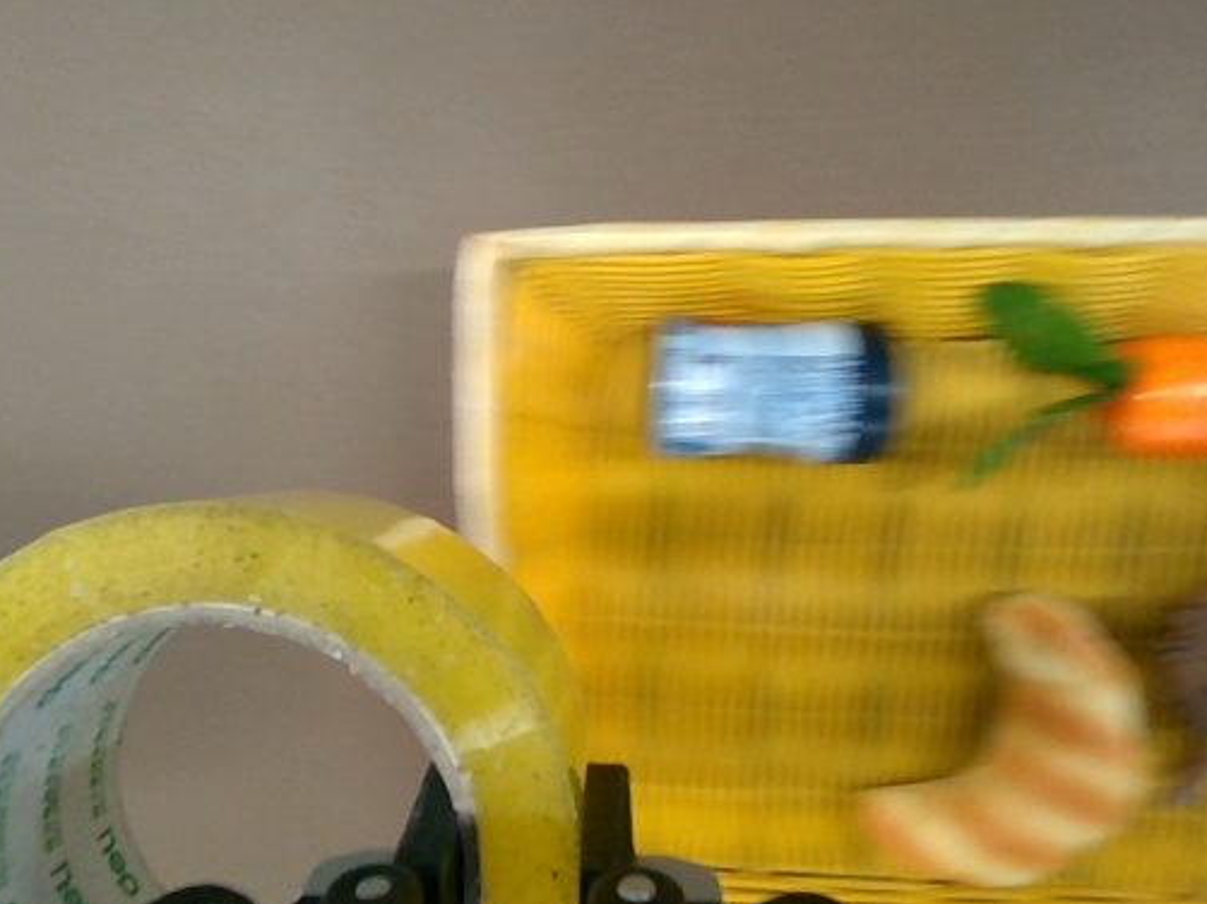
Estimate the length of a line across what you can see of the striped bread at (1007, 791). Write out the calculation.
Real span: about 10.8 cm
Endpoints: (950, 879), (1110, 636)
Span in pixels = sqrt((1110 - 950)^2 + (879 - 636)^2) = 291 px
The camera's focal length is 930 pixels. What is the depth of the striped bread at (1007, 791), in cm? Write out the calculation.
Depth = focal length * real span / span in pixels = 930 * 10.8 / 291 = 34.5 cm
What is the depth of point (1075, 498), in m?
0.344
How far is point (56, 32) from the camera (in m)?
0.346
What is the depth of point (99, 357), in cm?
36.7
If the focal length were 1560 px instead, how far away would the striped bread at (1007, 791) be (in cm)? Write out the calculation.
Depth = focal length * real span / span in pixels = 1560 * 10.8 / 291 = 57.9 cm
